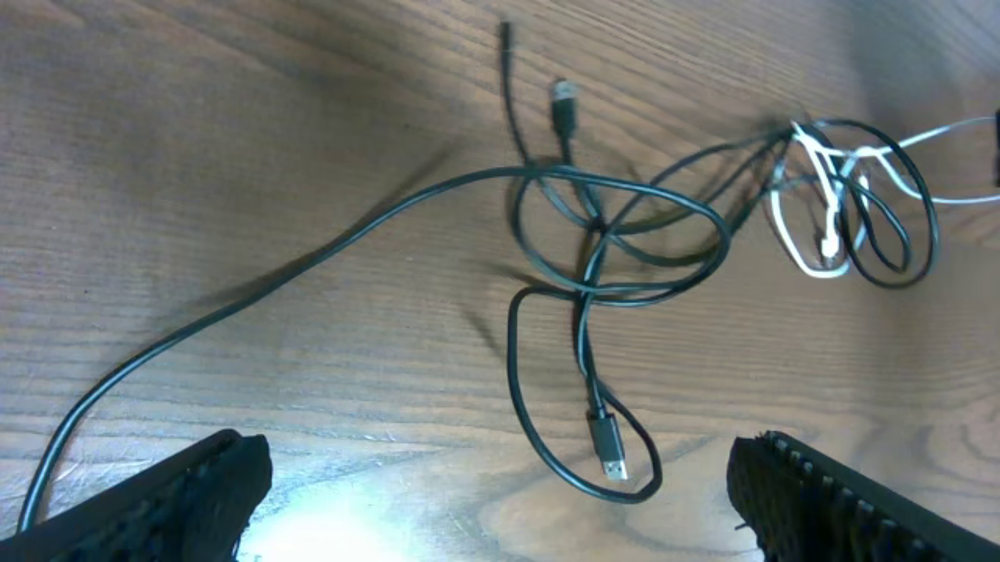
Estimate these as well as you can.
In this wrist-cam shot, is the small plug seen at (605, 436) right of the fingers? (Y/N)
Y

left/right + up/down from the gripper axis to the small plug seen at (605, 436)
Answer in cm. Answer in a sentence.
The in-plane displacement from the gripper axis to the small plug seen at (605, 436) amounts to 6.1 centimetres to the right and 14.3 centimetres down.

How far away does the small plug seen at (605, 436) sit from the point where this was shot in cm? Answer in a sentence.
Relative to the camera, the small plug seen at (605, 436) sits at a depth of 30.2 centimetres.

